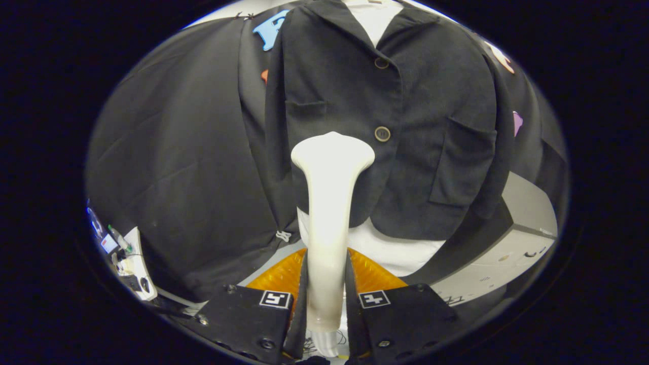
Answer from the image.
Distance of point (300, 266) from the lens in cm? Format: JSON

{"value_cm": 11}

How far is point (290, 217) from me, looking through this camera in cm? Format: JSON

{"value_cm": 142}

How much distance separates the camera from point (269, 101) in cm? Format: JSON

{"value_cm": 28}

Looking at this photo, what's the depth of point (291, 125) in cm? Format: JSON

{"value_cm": 28}

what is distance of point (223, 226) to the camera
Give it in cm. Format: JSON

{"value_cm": 87}

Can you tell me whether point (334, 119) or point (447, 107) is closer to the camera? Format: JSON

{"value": "point (447, 107)"}

